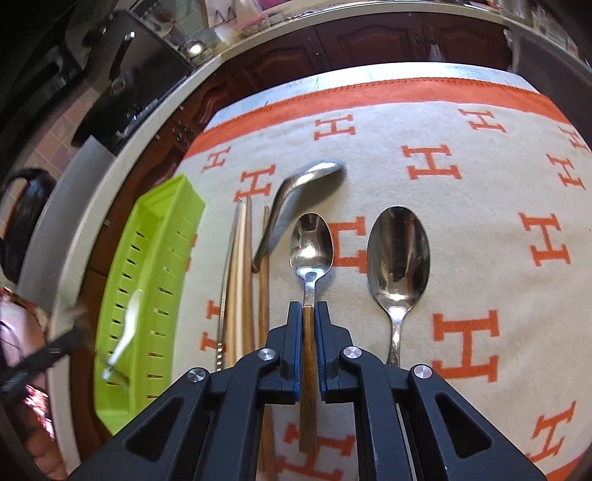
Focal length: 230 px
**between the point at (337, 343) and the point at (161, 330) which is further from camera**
The point at (161, 330).

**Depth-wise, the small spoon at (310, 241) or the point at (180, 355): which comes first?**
The small spoon at (310, 241).

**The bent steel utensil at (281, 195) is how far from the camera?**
17.6 cm.

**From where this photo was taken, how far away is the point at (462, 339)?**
10.6 cm.

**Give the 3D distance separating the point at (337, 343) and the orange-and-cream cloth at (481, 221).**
13.6 cm.

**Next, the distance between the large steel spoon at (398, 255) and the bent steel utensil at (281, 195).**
10.1 cm.

